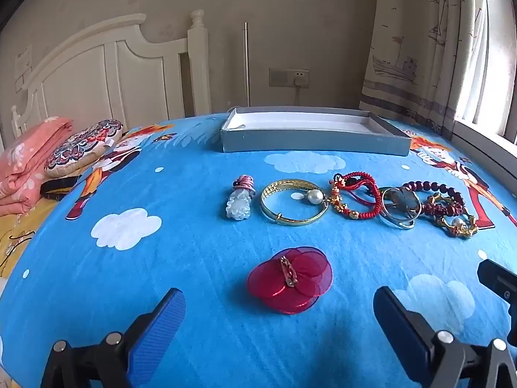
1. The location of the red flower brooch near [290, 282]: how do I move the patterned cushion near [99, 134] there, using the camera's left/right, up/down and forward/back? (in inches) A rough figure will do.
Right: 25 inches / down: 14 inches / back: 17 inches
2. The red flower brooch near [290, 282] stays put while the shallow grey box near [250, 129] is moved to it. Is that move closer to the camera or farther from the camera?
Closer
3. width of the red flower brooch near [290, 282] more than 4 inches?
Nope
